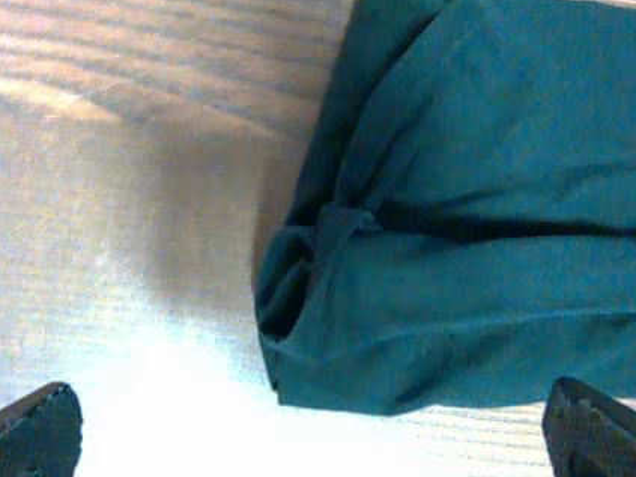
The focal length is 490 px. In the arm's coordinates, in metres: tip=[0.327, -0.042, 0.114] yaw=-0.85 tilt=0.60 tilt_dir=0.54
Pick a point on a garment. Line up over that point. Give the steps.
Garment: pixel (528, 240)
Where the gripper would land: (266, 346)
Gap right in the picture ~ 0.124 m
Gap up in the picture ~ 0.050 m
Picture right, in the arm's axes = (cos(yaw), sin(yaw)) = (cos(-0.85), sin(-0.85)) = (0.660, -0.751)
Picture up, in the arm's axes = (-sin(yaw), cos(yaw)) = (0.751, 0.660)
Move = gap right * picture right + gap up * picture up = 0.124 * (0.660, -0.751) + 0.050 * (0.751, 0.660) = (0.119, -0.060) m
Target = tip + move = (0.327, -0.042) + (0.119, -0.060) = (0.446, -0.102) m
Distance to move = sqrt(0.119**2 + (-0.060)**2) = 0.133 m
Lined up to begin with (within 0.02 m)? 0.133 >= 0.02, so no
